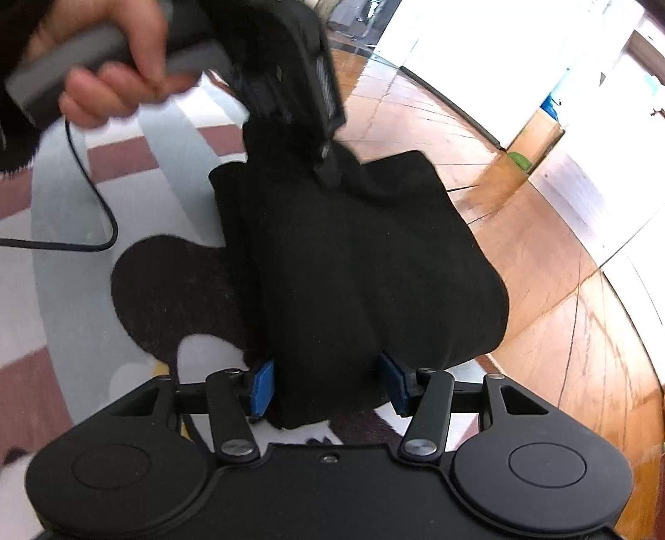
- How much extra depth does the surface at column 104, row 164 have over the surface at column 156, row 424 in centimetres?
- 19.2 centimetres
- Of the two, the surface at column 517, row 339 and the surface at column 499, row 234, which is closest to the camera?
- The surface at column 517, row 339
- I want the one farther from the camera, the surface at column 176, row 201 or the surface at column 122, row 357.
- The surface at column 176, row 201
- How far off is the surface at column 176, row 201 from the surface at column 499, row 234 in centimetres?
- 52.1 centimetres
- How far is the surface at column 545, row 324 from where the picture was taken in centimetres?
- 40.4 centimetres
